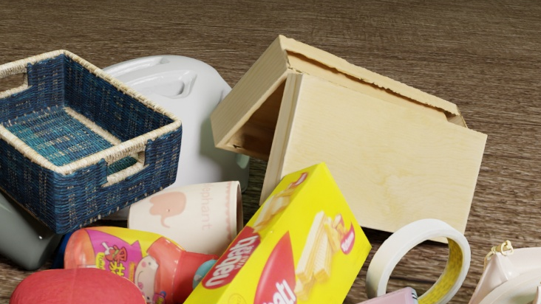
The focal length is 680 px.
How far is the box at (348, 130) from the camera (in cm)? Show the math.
Edges: (217, 105), (472, 201)
Real span ≈ 27.5 cm
Span in the image = √((472 − 217)² + (201 − 105)²) = 272 px
Distance from the camera = focal length × real span ÷ span in the image = 680 × 27.5 ÷ 272 = 68.8 cm
